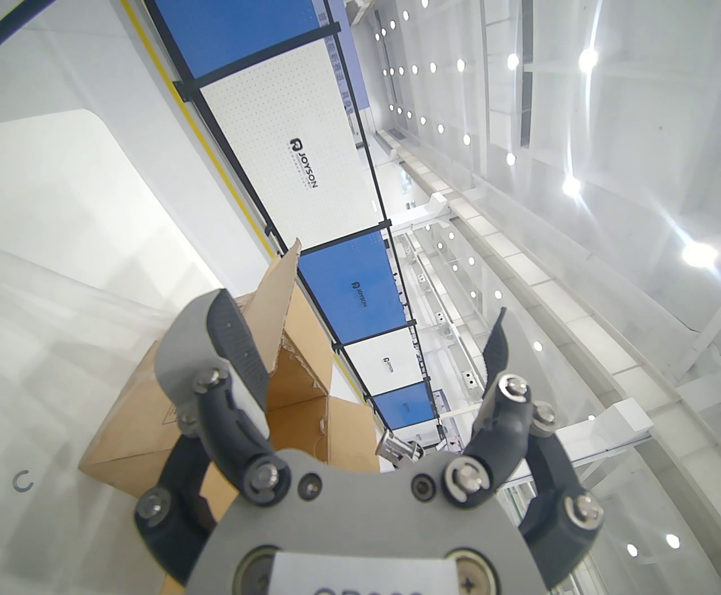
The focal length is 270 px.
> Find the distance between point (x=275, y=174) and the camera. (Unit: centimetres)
About 221.1 centimetres from the camera.
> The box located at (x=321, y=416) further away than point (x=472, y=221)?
No
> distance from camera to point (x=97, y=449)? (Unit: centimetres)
About 26.5 centimetres from the camera.
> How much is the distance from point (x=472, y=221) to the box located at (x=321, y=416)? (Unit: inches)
roughly 431.1 inches
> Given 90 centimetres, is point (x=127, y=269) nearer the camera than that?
Yes
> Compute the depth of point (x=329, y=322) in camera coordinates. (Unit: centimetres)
About 339.0 centimetres from the camera.
